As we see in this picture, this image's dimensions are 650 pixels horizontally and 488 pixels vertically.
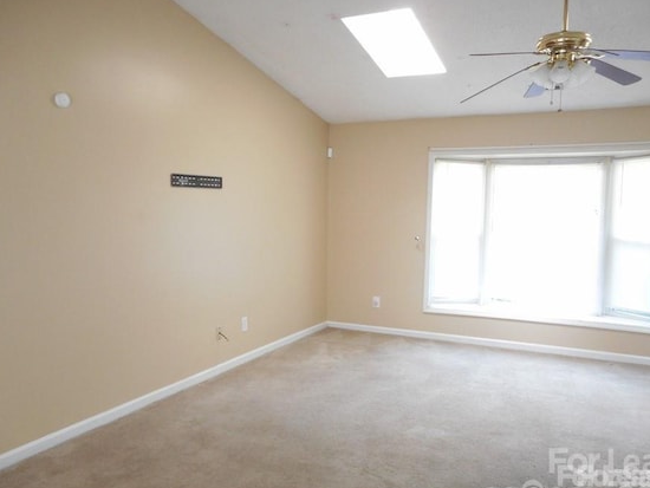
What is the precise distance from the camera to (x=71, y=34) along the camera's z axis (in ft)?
8.80

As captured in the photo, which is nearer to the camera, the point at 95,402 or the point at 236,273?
the point at 95,402

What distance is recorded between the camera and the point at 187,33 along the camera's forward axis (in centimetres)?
352

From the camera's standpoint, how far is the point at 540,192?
197 inches

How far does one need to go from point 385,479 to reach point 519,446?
895mm

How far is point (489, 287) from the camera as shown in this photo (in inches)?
205

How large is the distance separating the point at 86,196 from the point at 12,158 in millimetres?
457

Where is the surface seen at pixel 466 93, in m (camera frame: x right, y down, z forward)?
(1.27, -1.35, 4.34)

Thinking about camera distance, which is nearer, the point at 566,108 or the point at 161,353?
the point at 161,353

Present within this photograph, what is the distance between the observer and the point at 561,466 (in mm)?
2544

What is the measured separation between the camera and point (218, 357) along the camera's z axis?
3.93m

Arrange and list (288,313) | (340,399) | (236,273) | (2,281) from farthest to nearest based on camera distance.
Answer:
(288,313) > (236,273) > (340,399) > (2,281)

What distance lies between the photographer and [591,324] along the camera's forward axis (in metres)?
4.52

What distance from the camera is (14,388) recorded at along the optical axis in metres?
2.47

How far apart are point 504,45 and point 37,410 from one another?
148 inches

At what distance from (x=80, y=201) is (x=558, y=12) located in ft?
10.1

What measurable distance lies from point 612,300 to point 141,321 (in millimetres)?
4378

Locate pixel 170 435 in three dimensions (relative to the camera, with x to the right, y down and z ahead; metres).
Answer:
(-0.92, 1.14, 2.82)

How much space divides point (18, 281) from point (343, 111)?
355 centimetres

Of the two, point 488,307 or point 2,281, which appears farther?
point 488,307

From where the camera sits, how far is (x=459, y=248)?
5.24 meters

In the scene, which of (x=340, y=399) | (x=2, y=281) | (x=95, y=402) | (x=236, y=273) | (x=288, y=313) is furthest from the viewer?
(x=288, y=313)

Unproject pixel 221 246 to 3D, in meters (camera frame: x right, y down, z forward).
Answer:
(-0.85, 0.02, 3.93)
